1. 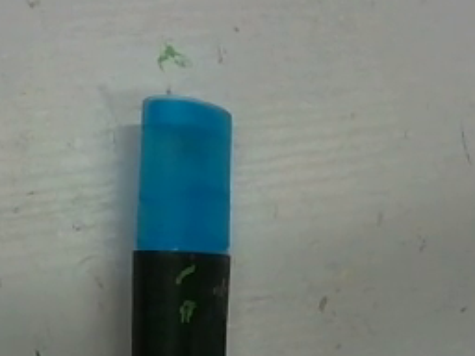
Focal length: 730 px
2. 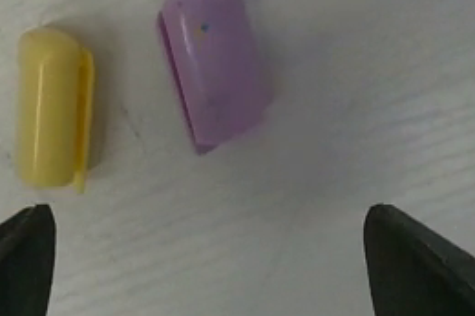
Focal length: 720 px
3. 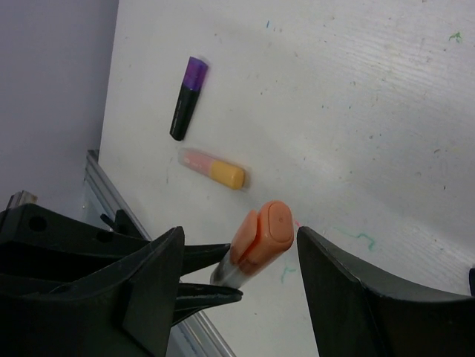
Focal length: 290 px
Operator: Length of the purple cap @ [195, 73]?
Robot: around 35 millimeters
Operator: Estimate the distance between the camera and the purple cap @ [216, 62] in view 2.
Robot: around 184 millimeters
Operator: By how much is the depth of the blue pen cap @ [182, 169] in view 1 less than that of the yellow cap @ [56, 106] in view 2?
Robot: 37 millimeters
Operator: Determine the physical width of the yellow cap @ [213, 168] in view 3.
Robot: around 23 millimeters
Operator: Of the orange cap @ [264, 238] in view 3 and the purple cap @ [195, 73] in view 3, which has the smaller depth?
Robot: the orange cap
